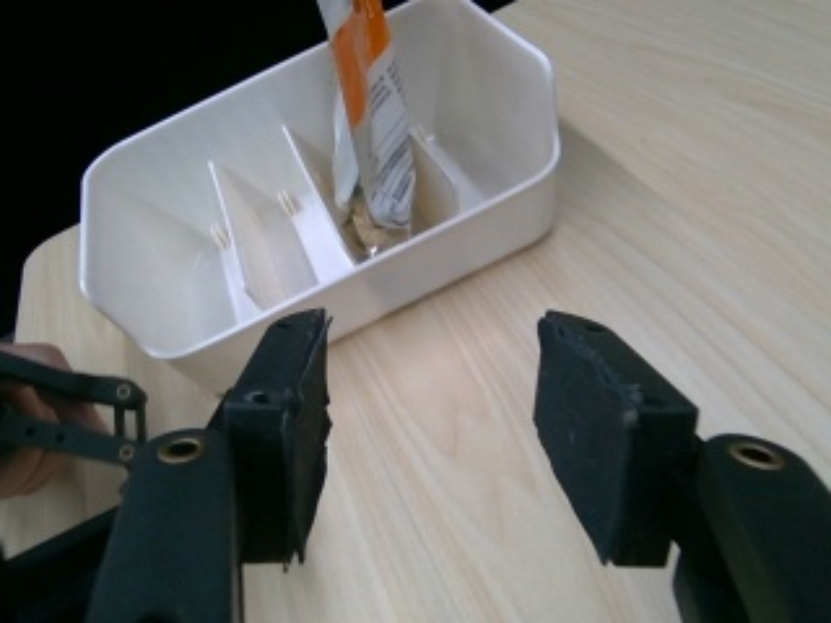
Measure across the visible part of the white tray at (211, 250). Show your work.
True span ≈ 23.0 cm
Opposite edges: (95, 305), (552, 81)
Span in the image = √((552 - 95)² + (305 - 81)²) = 509 px
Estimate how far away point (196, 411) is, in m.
0.309
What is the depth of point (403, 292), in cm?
28.9
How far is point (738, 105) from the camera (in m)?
0.327
